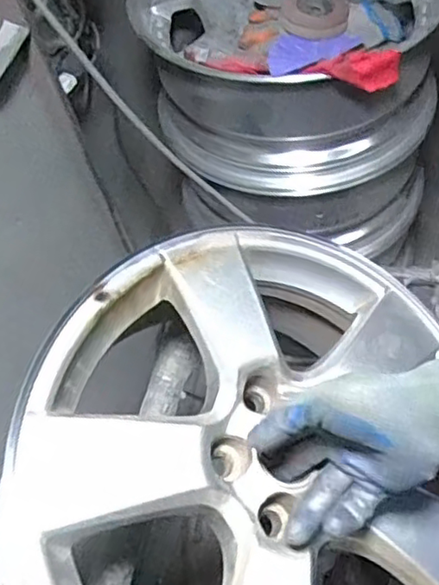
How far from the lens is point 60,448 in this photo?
1.587ft

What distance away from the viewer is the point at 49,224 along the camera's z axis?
0.915m

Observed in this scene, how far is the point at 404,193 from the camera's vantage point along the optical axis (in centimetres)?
109.1

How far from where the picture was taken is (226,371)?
0.540m

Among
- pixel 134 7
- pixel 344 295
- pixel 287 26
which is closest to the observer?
pixel 344 295

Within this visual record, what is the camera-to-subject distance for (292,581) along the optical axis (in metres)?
0.480

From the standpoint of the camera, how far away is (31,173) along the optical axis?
856mm

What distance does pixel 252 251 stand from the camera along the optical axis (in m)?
0.612

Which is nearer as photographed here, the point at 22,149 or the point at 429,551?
the point at 429,551

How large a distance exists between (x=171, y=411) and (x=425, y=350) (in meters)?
0.281

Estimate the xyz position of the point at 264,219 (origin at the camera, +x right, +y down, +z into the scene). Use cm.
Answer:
(7.6, -12.3, 102.1)

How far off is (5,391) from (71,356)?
35.9cm

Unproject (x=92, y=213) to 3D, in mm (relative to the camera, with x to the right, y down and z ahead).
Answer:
(-202, -132, 1016)

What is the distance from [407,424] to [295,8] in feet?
2.055

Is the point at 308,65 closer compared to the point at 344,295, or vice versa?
the point at 344,295

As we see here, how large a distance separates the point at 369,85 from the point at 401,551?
0.537 m

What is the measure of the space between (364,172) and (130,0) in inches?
17.47

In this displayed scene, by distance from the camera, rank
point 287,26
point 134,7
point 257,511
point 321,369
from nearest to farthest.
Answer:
point 257,511, point 321,369, point 287,26, point 134,7

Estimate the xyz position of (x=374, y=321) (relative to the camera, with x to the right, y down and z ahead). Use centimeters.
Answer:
(15.5, 2.9, 60.5)

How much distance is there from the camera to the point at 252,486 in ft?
1.687

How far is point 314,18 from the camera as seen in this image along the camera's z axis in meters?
0.800

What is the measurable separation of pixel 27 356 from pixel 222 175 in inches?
14.95

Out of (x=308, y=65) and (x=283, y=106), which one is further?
(x=283, y=106)
